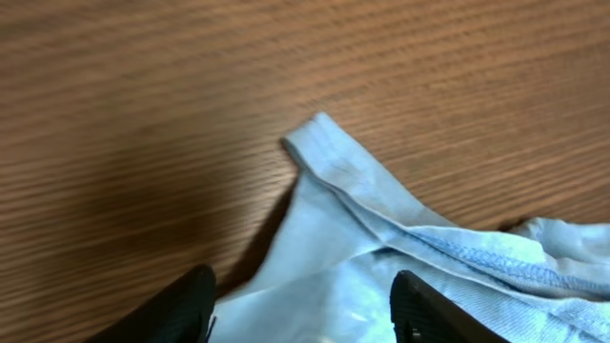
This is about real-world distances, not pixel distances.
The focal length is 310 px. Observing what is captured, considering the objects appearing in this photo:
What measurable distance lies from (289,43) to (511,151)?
13.3 cm

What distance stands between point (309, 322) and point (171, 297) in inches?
3.23

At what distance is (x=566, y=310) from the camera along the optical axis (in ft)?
0.528

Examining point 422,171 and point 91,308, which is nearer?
point 91,308

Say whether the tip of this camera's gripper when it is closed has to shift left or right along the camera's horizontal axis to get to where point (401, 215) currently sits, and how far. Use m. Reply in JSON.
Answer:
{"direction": "right", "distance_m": 0.046}

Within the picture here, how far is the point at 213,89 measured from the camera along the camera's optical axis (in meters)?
0.136

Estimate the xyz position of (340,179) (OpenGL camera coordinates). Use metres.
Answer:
(0.016, -0.003, -0.141)

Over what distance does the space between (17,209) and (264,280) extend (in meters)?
0.099

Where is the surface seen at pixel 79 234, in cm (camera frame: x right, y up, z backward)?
(-8.9, -2.5, -12.1)

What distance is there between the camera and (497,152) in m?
0.167

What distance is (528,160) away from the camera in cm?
17.1

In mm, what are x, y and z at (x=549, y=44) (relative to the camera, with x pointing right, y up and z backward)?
(143, 75, -180)

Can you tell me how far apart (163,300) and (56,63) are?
114 millimetres

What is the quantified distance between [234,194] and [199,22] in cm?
7.8

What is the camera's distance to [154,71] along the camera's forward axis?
0.431 ft

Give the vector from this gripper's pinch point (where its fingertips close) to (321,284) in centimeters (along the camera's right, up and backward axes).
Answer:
(0.8, -1.6, -4.3)

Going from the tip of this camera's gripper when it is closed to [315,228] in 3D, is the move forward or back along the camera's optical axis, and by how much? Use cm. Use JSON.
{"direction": "forward", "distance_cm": 4.3}

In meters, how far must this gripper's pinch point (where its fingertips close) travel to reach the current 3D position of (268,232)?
0.045

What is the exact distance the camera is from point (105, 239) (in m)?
0.123

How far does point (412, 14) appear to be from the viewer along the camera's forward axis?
161mm

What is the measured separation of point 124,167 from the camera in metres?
0.126

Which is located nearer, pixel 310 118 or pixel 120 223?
pixel 120 223

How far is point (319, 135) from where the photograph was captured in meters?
0.144

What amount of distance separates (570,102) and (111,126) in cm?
24.4
